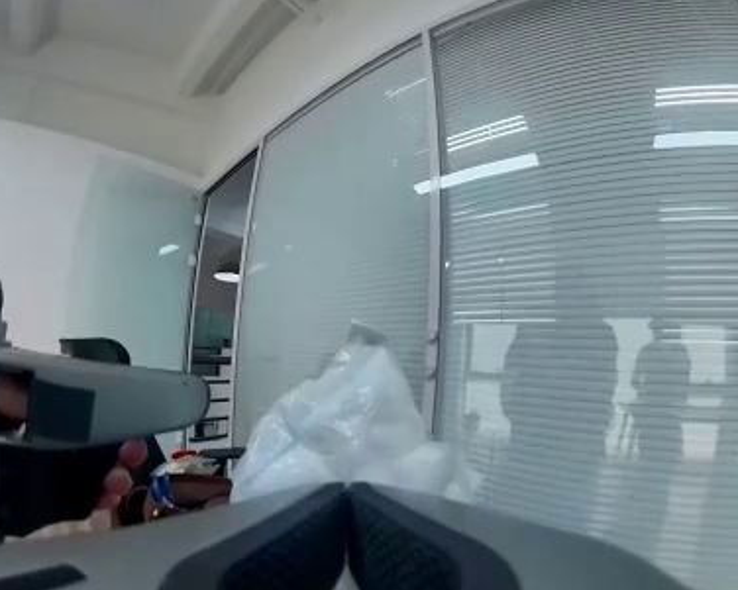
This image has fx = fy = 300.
What's the distance to point (210, 300) from the camera position? Tell me briefly.
Answer:
It's 2.24 metres away.
What's the as-the-crow-flies distance from point (391, 149) to point (242, 124)? Tell me briefly.
Answer:
Straight line: 1.57 metres.
From where this photo was taken, how far away is point (273, 63)? Tell me briefly.
Answer:
It's about 1.89 metres away.
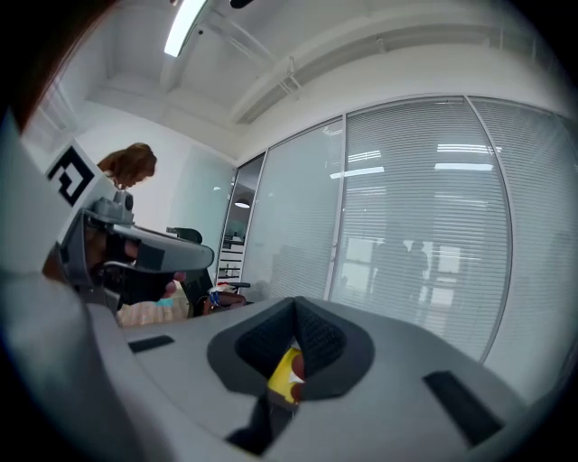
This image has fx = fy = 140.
What's the distance to point (286, 143) from the camera position? Tell me briefly.
Answer:
It's 1.50 metres away.
What's the as-the-crow-flies distance from point (261, 254) to point (403, 254)? Tell me briefly.
Answer:
Straight line: 1.20 metres.
From where this photo was taken, how far away is point (225, 206)? Tell me briefly.
Answer:
It's about 2.26 metres away.
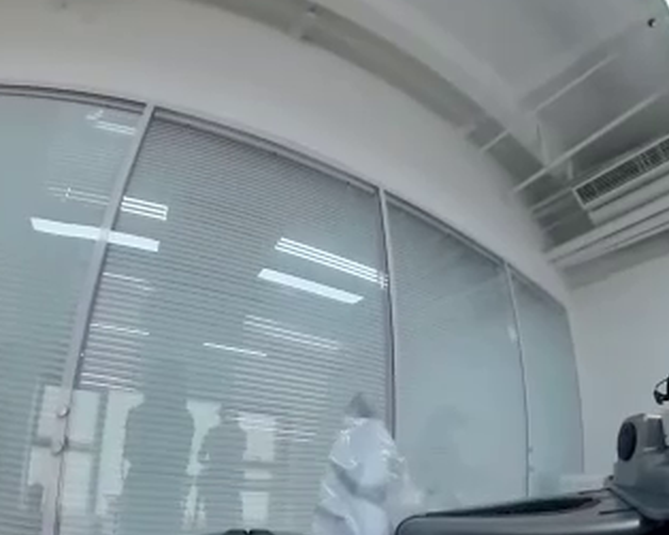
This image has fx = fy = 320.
What's the distance to point (7, 188) from the camera position? Tell me briefly.
Answer:
It's 0.73 metres away.
What's the as-the-crow-flies distance from point (254, 499) to point (199, 90)? Tell me briefly.
Answer:
Straight line: 1.69 metres.
From where this photo was taken, how far away is point (284, 135)? Tell me briefly.
Answer:
It's about 1.54 metres away.
